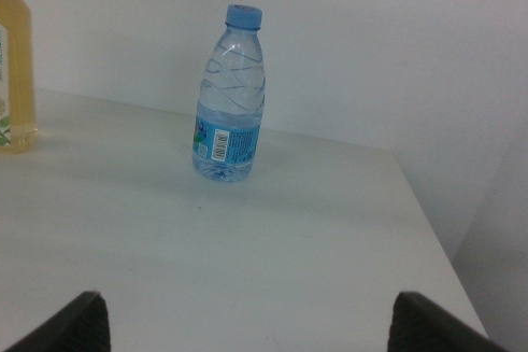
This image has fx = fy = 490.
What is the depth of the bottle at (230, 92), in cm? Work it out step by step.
Actual span ≈ 6.1 cm
Edge pixels: (200, 88), (263, 98)
Span in pixels = √((263 − 200)² + (98 − 88)²) = 64 px
Depth = focal length × actual span / span in pixels = 490 × 6.1 / 64 = 46.7 cm
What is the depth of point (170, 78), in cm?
61.8
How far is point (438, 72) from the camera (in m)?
0.600
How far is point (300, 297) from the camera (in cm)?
36.4
